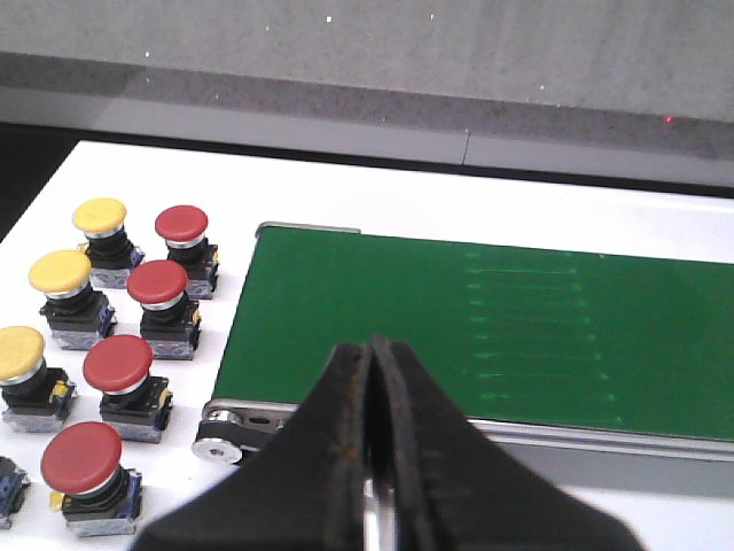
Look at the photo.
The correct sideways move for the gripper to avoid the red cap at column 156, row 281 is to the right.
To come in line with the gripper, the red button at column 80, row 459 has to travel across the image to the right.
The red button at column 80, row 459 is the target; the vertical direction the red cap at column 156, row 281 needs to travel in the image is down.
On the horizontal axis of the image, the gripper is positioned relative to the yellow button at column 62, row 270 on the right.
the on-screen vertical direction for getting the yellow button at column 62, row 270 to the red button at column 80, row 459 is down
